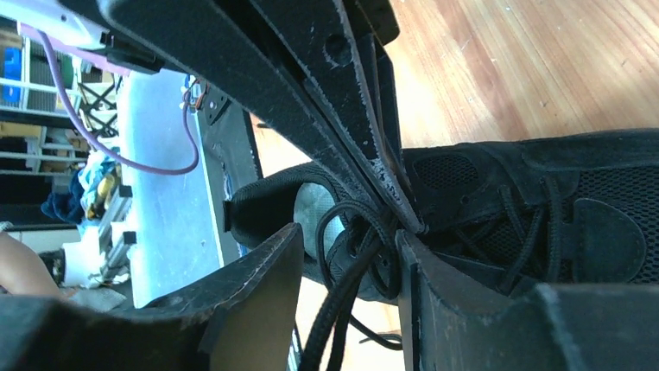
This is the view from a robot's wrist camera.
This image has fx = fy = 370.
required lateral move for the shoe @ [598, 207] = Right
